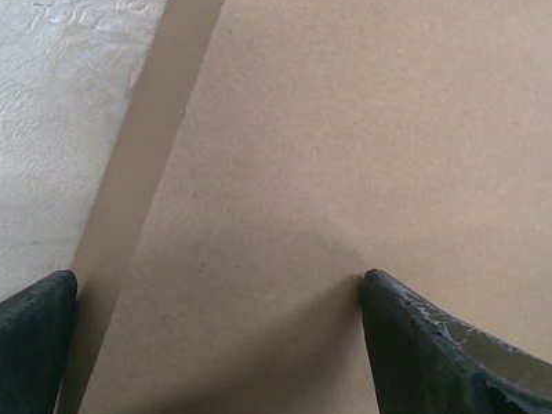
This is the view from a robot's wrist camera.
Q1. Depth estimate for the surface at (342, 410), please.
(a) 7.6 centimetres
(b) 15.0 centimetres
(c) 29.6 centimetres
(d) 3.9 centimetres
A1. b

Q2. Along the viewing direction, how far away is the surface at (505, 294)?
(a) 17.8 centimetres
(b) 35.7 centimetres
(c) 8.8 centimetres
A2. a

Q3. Compared with the surface at (21, 106), is the surface at (13, 340) farther from the camera?
(a) Yes
(b) No
A3. b

